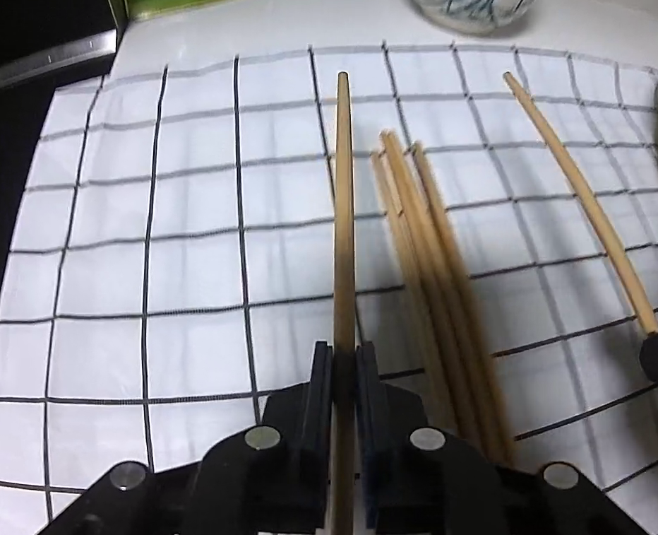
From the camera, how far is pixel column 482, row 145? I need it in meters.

0.233 m.

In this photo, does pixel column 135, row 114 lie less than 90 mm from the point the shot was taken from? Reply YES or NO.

NO.

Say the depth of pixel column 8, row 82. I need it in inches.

10.5 in.

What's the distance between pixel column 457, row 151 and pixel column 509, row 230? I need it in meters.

0.055 m.

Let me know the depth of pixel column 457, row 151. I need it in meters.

0.229 m.

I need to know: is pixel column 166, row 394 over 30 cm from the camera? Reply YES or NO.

NO.

